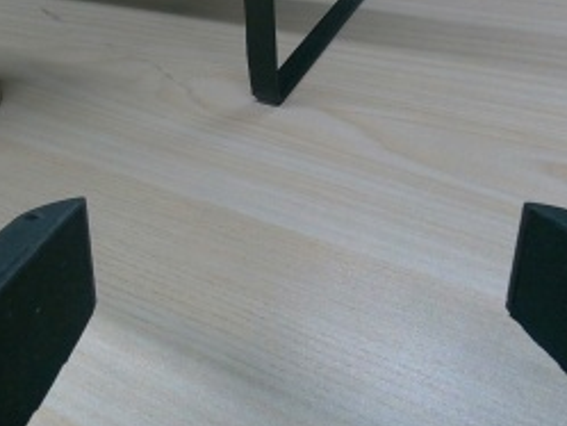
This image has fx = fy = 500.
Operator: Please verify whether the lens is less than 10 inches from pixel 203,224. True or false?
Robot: True
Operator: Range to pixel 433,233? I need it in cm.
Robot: 15.2 centimetres from the camera.
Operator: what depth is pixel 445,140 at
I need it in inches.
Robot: Maybe 7.2 inches.
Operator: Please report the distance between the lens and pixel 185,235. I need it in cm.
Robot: Pixel 185,235 sits about 15.5 centimetres away.
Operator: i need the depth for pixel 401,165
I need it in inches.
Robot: Pixel 401,165 sits about 6.9 inches away.
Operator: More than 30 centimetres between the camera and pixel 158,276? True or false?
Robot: False
